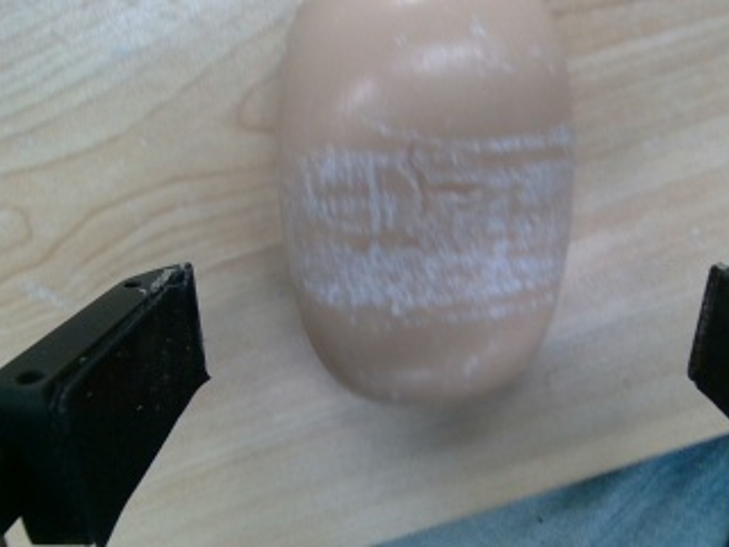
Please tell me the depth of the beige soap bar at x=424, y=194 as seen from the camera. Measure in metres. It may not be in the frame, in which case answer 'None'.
~0.088 m
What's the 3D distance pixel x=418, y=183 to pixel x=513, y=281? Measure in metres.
~0.027 m
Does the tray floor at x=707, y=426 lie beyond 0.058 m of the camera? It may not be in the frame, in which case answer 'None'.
None
